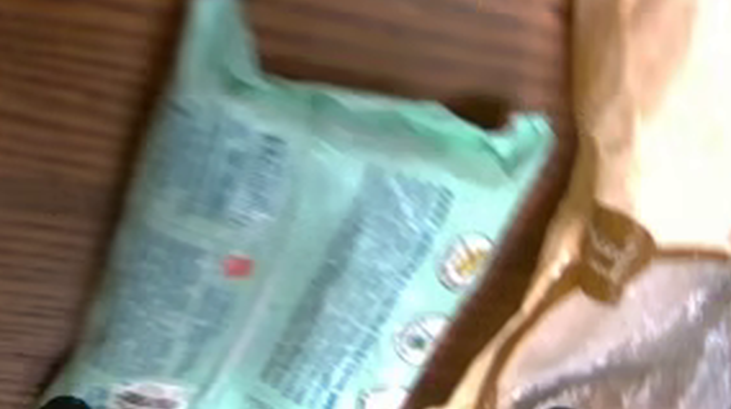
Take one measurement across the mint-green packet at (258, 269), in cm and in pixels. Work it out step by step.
Real size ~ 6.9 cm
Edge pixels: (124, 215), (434, 340)
Size in the image = sqrt((434 - 124)**2 + (340 - 215)**2) = 334 px
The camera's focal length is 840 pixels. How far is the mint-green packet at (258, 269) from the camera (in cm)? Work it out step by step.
Distance from the camera = focal length * real size / size in the image = 840 * 6.9 / 334 = 17.4 cm
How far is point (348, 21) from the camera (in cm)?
17.5
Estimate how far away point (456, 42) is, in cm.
17.8
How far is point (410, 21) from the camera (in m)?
0.176
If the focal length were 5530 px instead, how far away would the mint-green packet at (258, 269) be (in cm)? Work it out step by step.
Distance from the camera = focal length * real size / size in the image = 5530 * 6.9 / 334 = 114.2 cm
